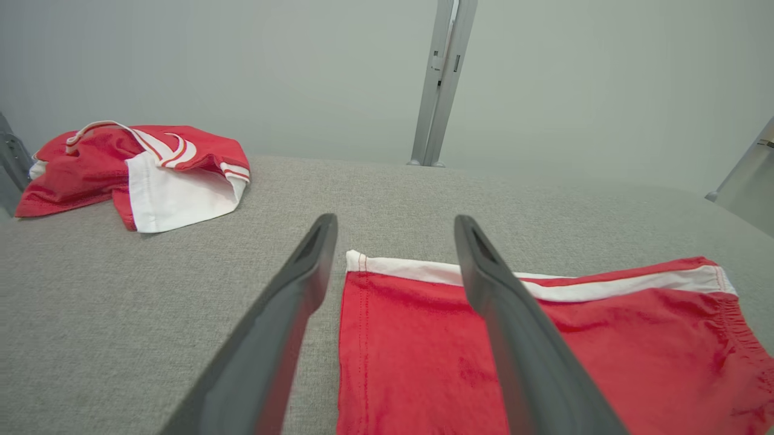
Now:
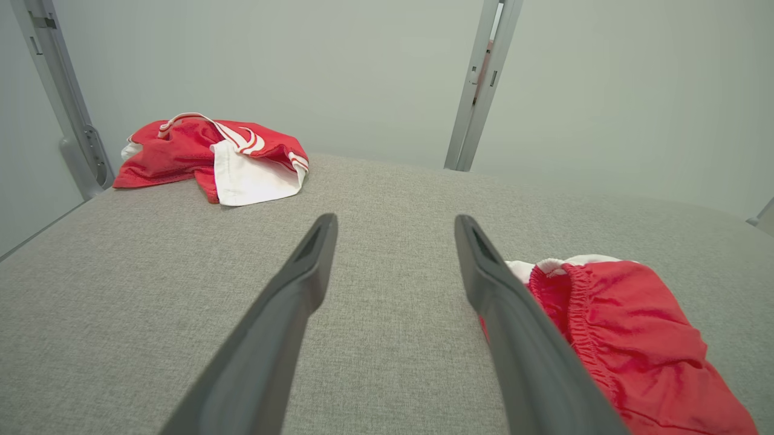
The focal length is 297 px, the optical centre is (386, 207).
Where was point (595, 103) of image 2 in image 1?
[561, 85]
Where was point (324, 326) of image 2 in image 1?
hidden
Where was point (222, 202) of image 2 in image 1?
[141, 229]
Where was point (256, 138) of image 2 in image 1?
[186, 145]
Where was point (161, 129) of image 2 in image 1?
[68, 144]
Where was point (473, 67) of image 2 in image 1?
[434, 52]
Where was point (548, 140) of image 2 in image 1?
[515, 126]
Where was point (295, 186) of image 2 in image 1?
[232, 201]
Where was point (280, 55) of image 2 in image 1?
[222, 45]
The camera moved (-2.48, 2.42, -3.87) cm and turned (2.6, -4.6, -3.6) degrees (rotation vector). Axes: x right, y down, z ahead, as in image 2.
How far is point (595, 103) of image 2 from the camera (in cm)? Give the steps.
Same point in image 1: (561, 85)
Lens distortion: small
With the camera's turn undone = (561, 85) rotated by (-2.6, 4.6, 3.6) degrees = (599, 107)
Parallax in x = 599 - 595 = 4 px, too small to triangulate
Depth by eye ≈ 70.3 cm
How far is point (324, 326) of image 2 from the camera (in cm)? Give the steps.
Same point in image 1: hidden, so can't triangulate
Depth by eye ≈ 21.8 cm
